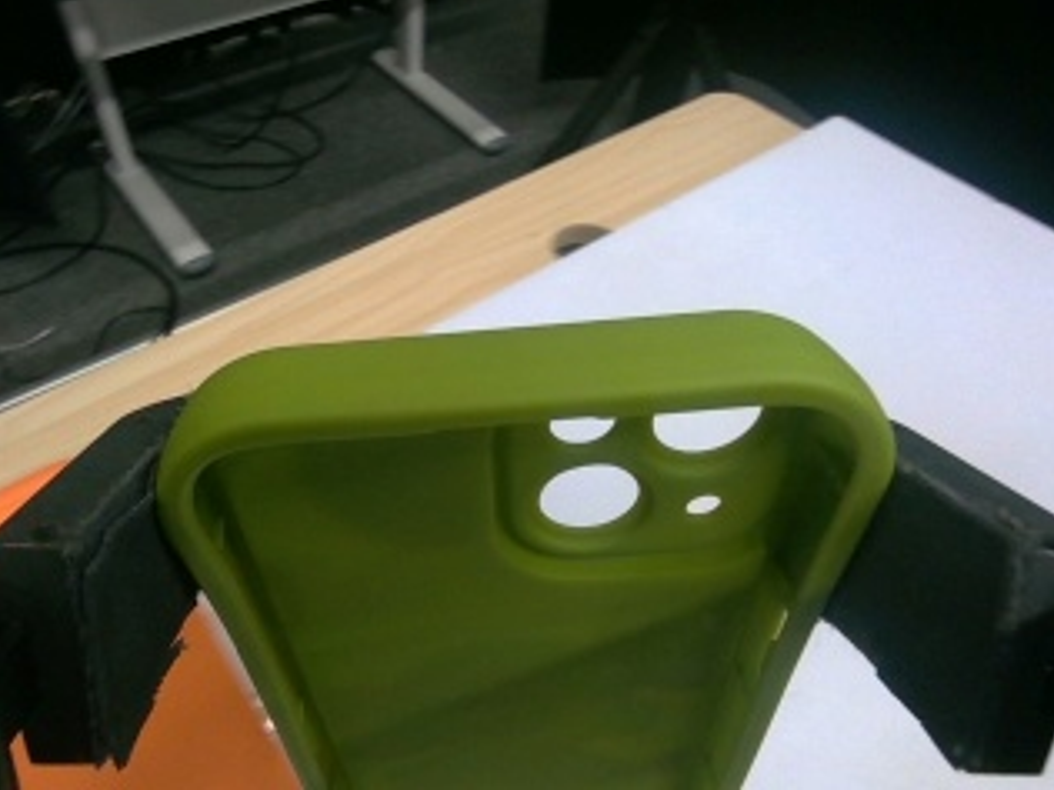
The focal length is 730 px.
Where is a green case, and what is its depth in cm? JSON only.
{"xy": [488, 648], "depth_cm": 9.9}
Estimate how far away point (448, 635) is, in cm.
9.7
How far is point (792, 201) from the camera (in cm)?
47.8
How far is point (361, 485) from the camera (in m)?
0.08
